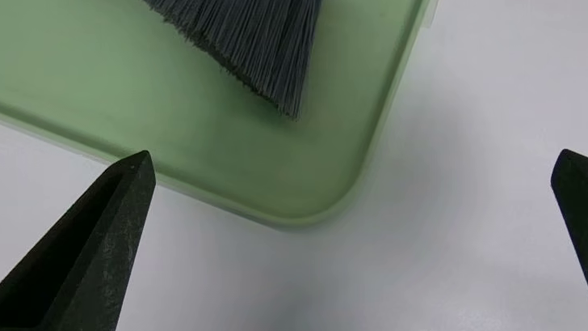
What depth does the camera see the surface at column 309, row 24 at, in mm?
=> 225 millimetres
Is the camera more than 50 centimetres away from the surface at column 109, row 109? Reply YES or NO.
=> NO
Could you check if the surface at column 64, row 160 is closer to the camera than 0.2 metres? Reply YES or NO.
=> NO
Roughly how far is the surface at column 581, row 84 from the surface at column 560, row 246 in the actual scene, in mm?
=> 73 millimetres
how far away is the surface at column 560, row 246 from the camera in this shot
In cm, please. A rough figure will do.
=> 22 centimetres
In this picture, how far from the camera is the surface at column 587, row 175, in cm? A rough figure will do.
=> 10 centimetres
